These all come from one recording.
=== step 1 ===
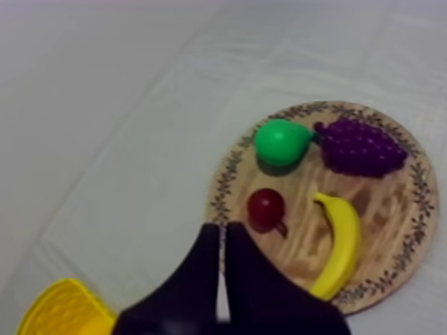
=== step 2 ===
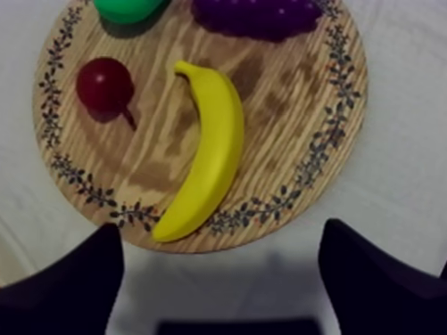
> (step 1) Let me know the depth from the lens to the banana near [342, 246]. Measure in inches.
The depth is 15.3 inches.
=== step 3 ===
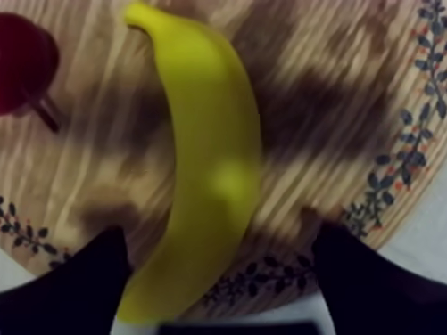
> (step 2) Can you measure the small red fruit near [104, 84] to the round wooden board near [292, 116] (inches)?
~6.6 inches
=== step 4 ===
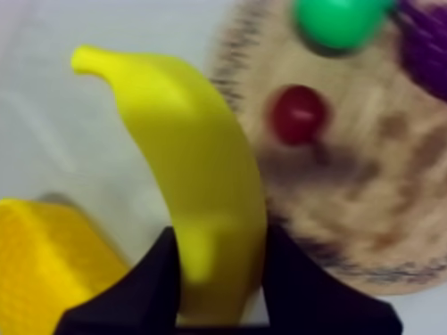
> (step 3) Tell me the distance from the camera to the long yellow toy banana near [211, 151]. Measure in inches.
The camera is 5.4 inches from the long yellow toy banana near [211, 151].
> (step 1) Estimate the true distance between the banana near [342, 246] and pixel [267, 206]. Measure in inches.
roughly 4.5 inches
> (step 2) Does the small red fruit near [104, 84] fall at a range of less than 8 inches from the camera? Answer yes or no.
No
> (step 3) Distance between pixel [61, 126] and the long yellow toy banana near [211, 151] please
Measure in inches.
Around 3.7 inches.
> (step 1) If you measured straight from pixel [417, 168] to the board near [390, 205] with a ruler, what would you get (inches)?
2.6 inches
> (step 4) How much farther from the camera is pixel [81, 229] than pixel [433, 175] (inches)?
By about 2.2 inches.
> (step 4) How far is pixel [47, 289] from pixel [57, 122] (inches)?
I'd say 8.9 inches.
